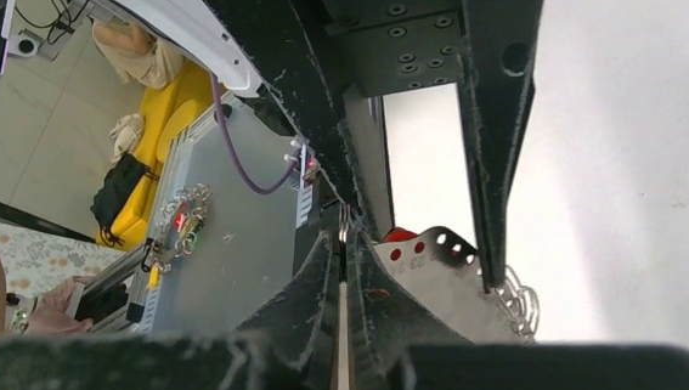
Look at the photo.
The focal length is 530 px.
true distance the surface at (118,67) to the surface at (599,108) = 3.029 m
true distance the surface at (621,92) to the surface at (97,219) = 2.671 m
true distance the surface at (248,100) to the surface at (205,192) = 0.331 m
